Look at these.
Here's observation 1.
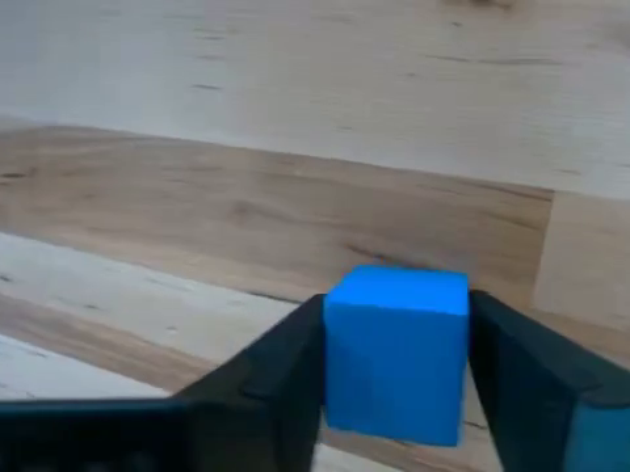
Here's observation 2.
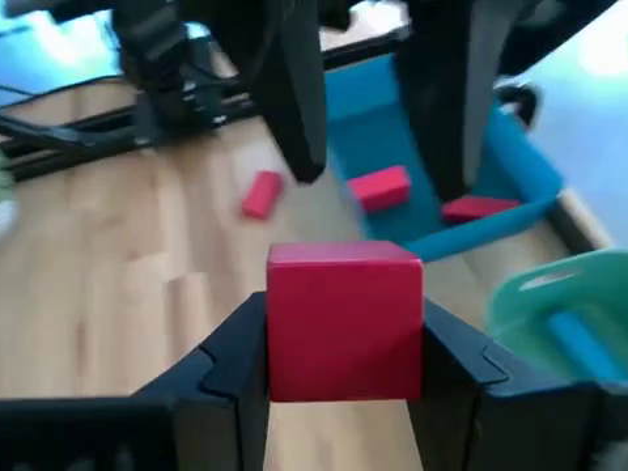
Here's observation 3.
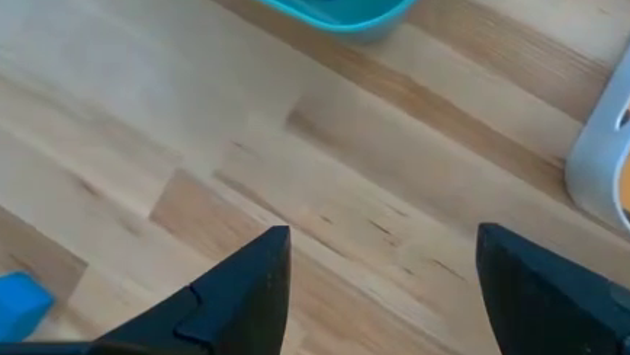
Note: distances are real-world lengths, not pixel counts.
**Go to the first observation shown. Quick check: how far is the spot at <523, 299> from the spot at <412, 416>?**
approx. 4 centimetres

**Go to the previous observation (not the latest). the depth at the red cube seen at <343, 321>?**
approx. 8 centimetres

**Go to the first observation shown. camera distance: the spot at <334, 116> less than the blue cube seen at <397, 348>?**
no

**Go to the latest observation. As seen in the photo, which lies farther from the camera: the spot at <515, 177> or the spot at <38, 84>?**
the spot at <38, 84>

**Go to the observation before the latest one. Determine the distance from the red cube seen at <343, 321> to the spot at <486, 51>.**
approx. 8 centimetres

